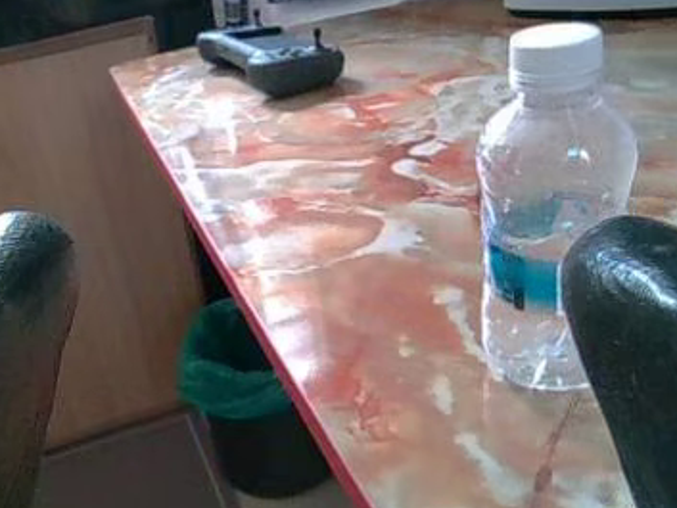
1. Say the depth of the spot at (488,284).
roughly 30.4 cm
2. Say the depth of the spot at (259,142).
roughly 60.3 cm
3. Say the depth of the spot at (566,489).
roughly 26.3 cm
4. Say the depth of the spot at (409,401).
roughly 31.1 cm
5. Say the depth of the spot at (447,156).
roughly 53.6 cm
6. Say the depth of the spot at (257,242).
roughly 45.1 cm
